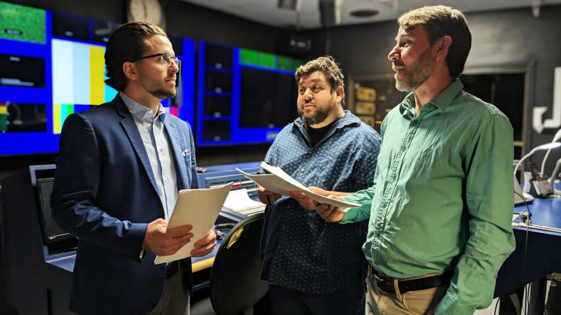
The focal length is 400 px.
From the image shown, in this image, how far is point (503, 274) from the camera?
1.78 metres

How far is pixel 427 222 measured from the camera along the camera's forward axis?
1109 millimetres

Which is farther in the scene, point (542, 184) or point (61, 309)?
point (542, 184)

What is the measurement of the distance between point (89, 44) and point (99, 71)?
267mm

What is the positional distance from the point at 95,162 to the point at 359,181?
0.91 metres

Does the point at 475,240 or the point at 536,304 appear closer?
the point at 475,240

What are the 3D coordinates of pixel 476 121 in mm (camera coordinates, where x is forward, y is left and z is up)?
(1053, -511, 94)

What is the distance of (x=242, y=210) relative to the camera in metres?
2.41

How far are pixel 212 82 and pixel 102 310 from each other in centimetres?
404

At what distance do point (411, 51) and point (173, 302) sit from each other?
3.66ft

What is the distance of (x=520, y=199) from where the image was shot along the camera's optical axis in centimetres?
244

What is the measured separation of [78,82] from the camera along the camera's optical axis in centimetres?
344

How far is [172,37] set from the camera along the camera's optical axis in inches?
174

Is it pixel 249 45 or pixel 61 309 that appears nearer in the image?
pixel 61 309

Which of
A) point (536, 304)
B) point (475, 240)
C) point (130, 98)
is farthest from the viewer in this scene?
point (536, 304)

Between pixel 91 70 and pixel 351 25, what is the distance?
12.9 feet

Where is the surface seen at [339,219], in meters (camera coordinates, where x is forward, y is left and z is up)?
(1.39, -0.20, -0.21)

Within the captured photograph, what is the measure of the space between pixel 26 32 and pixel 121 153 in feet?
9.09

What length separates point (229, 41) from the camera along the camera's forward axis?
552 centimetres

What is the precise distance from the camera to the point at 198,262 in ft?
5.85

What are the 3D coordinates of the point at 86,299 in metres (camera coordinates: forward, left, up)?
(1.18, 0.57, -0.42)

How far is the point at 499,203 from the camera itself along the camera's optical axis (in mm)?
1005

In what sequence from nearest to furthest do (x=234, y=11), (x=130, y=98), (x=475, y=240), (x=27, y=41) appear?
1. (x=475, y=240)
2. (x=130, y=98)
3. (x=27, y=41)
4. (x=234, y=11)
